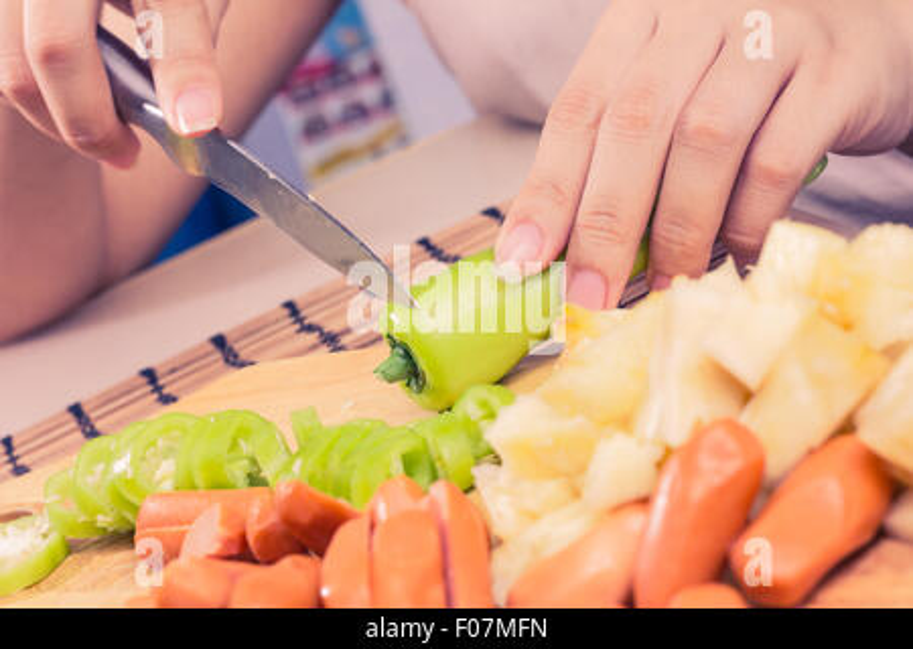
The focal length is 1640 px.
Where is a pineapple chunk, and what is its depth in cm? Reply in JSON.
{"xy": [688, 362], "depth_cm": 42.0}
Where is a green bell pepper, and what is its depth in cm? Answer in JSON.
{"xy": [469, 327], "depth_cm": 52.7}
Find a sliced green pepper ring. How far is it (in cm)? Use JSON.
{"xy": [122, 467], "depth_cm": 51.1}
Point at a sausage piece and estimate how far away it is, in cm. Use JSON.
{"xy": [698, 510], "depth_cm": 39.1}
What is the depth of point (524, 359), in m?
0.56
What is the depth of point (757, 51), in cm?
53.1
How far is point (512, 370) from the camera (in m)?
0.55
